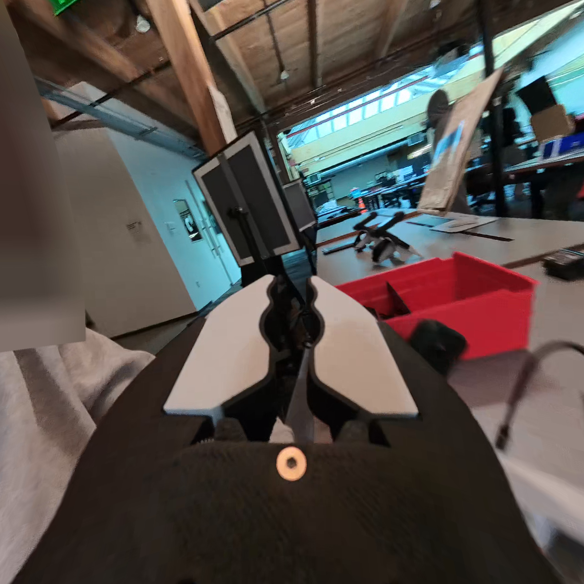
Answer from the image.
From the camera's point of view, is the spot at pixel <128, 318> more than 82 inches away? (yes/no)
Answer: Yes
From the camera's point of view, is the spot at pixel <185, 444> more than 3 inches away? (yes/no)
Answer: No
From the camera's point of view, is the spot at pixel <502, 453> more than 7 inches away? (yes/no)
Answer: Yes
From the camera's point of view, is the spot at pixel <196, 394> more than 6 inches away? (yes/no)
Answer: No
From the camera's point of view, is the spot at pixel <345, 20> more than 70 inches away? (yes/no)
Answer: Yes
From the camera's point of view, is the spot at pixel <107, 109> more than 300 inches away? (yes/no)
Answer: No
